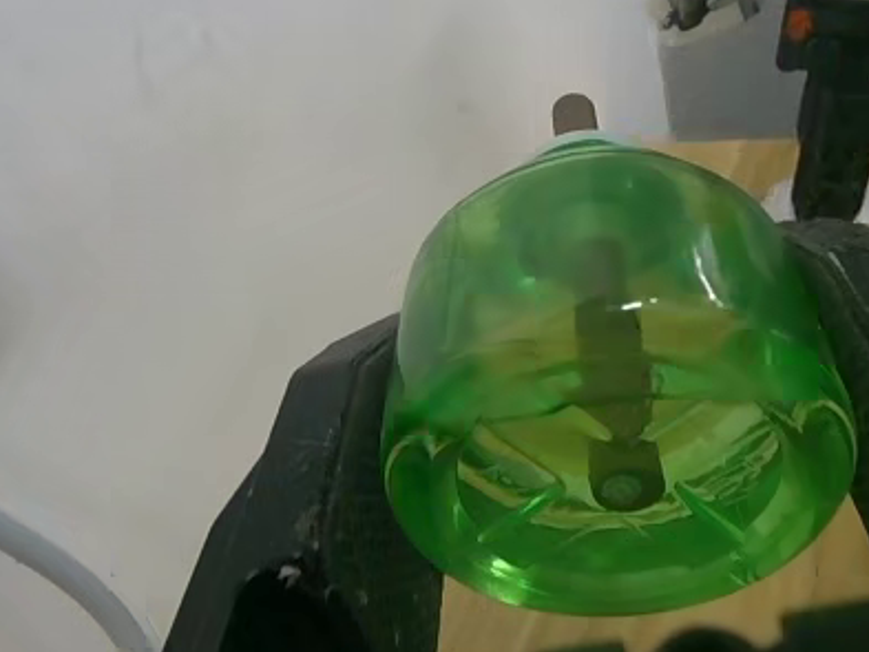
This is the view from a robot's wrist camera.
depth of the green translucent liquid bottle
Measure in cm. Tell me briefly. The depth is 8.0 cm.
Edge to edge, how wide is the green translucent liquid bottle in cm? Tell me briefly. 4.2 cm wide.
